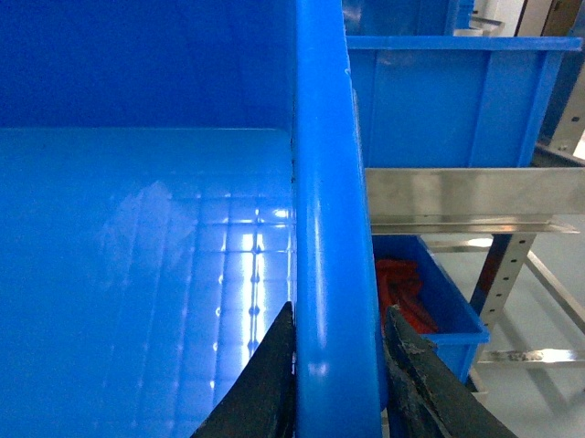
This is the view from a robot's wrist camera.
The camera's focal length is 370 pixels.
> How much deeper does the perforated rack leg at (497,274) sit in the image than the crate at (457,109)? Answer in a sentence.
The perforated rack leg at (497,274) is farther from the camera than the crate at (457,109) by 34.1 cm.
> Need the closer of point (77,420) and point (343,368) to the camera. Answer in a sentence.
Of point (77,420) and point (343,368), the lower depth value goes to point (343,368).
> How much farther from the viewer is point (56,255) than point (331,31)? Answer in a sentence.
Point (56,255) is more remote from the camera than point (331,31) by 13.6 cm.
